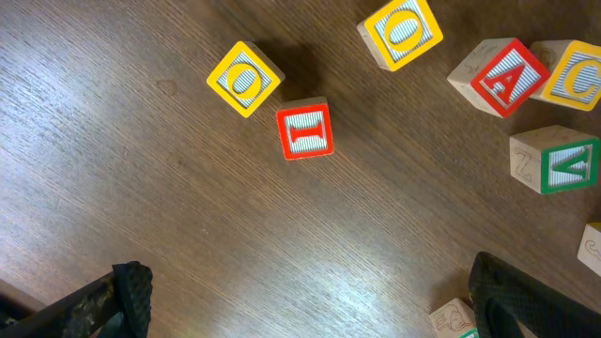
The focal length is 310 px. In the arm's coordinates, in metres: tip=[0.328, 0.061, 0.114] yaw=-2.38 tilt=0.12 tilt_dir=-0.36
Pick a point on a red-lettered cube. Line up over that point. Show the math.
Red-lettered cube: pixel (303, 114)
Where the gripper would land: (309, 157)
Error right in the image ≈ -0.004 m
Error up in the image ≈ 0.035 m
Image right, in the arm's axes = (cos(yaw), sin(yaw)) = (cos(-2.38), sin(-2.38)) = (-0.724, -0.690)
Image up, in the arm's axes = (-sin(yaw), cos(yaw)) = (0.690, -0.724)
Move = error right · image right + error up · image up = -0.004 · (-0.724, -0.690) + 0.035 · (0.690, -0.724) = (0.027, -0.023) m
Goal = tip + move = (0.328, 0.061) + (0.027, -0.023) = (0.355, 0.038) m
Distance to move = √(0.027² + (-0.023)²) = 0.035 m
Lined up before the move (within 0.02 m)? 0.035 ≥ 0.02, so no
